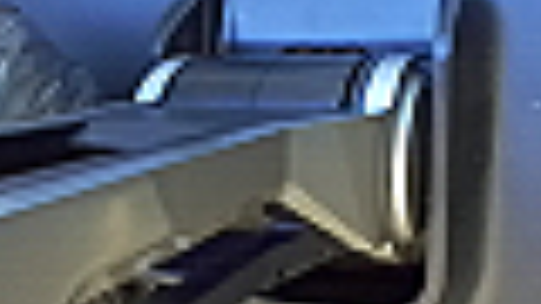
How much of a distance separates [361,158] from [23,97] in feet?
0.658

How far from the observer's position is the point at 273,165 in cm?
26.4

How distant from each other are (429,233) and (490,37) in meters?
0.137

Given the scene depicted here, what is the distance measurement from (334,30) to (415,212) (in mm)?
169

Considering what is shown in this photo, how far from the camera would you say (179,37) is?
0.506 m

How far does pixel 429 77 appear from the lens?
0.370m

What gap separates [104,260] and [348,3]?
0.329m

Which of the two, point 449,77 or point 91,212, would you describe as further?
point 449,77

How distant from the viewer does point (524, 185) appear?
383 millimetres

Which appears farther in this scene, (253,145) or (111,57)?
(111,57)

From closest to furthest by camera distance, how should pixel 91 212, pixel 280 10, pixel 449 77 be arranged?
pixel 91 212 → pixel 449 77 → pixel 280 10

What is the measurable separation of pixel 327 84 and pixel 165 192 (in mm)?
179

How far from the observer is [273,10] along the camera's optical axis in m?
0.493

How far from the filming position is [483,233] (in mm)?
394

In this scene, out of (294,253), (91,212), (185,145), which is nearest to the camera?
(91,212)

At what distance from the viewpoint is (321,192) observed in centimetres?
30.2

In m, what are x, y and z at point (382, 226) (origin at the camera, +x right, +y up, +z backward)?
(0.064, -0.043, -0.350)

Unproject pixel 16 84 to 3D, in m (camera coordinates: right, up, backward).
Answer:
(-0.143, 0.040, -0.376)

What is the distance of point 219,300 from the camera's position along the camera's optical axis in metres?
0.253

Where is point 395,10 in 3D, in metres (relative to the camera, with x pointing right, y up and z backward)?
(0.091, 0.104, -0.434)

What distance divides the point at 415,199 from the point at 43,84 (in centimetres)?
23.8

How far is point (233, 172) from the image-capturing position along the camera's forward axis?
0.778 ft

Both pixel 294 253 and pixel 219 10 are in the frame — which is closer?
pixel 294 253
